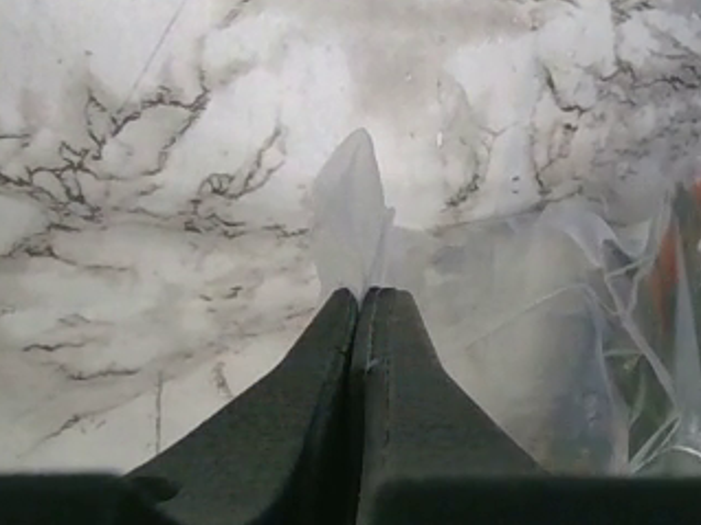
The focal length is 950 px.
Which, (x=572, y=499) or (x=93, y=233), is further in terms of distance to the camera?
(x=93, y=233)

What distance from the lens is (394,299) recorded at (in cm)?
13.9

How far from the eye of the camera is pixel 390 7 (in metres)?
0.260

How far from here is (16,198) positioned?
208mm

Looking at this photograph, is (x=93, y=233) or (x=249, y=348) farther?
(x=249, y=348)

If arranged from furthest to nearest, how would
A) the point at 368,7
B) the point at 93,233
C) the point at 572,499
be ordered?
the point at 368,7
the point at 93,233
the point at 572,499

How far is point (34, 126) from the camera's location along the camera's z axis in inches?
8.13

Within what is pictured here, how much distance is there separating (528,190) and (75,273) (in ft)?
0.518

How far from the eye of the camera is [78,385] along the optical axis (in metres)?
0.229

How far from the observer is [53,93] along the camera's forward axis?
8.16 inches

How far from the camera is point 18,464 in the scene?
224 mm

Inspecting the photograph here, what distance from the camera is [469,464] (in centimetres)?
8.2

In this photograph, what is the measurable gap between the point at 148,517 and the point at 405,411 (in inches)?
2.23

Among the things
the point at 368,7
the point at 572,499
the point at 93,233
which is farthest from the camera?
the point at 368,7

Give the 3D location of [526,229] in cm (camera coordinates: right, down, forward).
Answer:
(5.9, -1.1, 31.4)

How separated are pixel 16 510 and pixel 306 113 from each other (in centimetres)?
22.2

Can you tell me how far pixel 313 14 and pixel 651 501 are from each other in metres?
0.225

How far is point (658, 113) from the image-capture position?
0.356m

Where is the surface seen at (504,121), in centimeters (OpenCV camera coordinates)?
(5.0, -4.5, 30.2)

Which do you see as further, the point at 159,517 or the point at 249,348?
the point at 249,348

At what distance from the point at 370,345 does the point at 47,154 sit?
0.390ft

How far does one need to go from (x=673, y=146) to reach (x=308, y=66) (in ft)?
0.607

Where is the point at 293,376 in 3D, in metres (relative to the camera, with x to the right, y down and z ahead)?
(-0.006, 0.012, 0.106)
